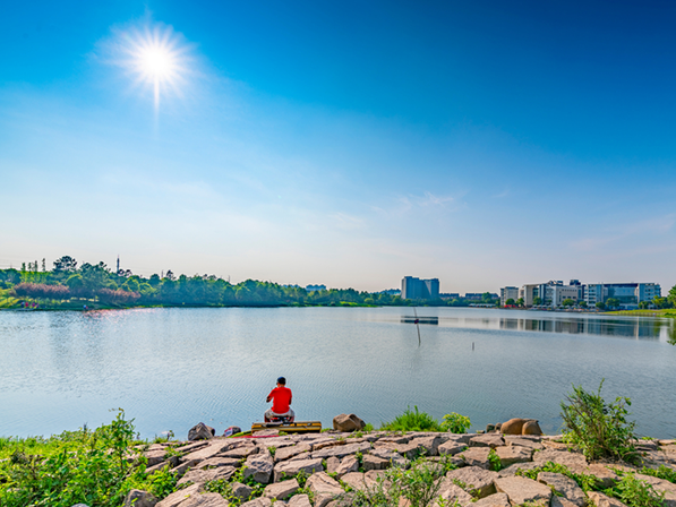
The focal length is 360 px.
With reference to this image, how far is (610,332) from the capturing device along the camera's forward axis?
176 feet

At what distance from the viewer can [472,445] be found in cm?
712

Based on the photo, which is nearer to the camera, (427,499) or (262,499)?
(427,499)

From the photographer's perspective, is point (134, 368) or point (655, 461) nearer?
point (655, 461)

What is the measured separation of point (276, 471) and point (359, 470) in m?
1.37

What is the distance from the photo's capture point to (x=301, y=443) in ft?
24.1

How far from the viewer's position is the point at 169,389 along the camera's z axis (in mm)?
17822

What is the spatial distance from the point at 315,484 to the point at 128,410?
12.9 m

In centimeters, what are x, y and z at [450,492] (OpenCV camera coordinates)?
(155, 332, 499)

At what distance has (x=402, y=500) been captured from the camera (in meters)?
4.88

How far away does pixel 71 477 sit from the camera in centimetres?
474

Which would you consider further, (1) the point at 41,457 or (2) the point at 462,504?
(1) the point at 41,457

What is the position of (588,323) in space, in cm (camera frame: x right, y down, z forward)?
(5240, 1471, 7536)

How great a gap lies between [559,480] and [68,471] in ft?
21.9

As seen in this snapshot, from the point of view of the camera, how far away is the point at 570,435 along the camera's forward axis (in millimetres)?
6732

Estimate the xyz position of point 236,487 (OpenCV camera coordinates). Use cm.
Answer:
(-148, 341, 527)

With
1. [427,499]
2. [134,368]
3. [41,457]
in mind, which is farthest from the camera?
[134,368]

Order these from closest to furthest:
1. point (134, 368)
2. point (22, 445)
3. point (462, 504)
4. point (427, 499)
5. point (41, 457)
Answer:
point (427, 499) → point (462, 504) → point (41, 457) → point (22, 445) → point (134, 368)

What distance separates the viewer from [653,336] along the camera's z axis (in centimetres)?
4711

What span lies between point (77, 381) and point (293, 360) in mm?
12686

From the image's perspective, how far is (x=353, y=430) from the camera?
1050cm

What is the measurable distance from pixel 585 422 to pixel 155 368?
914 inches

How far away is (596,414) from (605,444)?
45 cm
